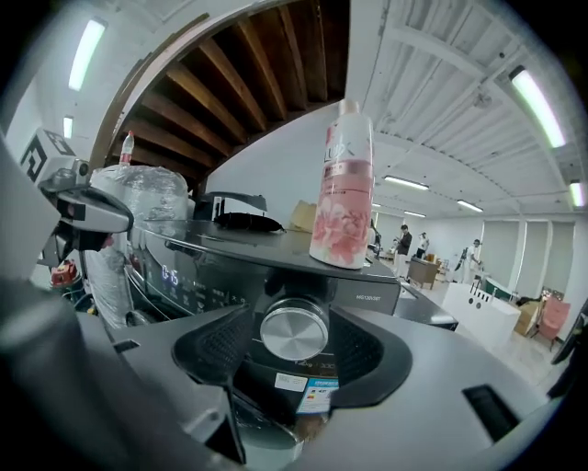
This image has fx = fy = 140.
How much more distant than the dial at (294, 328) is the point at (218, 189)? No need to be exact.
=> Just about 1.6 metres.
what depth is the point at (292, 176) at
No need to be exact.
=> It's about 1.5 metres away.
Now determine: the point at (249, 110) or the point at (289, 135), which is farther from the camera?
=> The point at (289, 135) lies farther out.
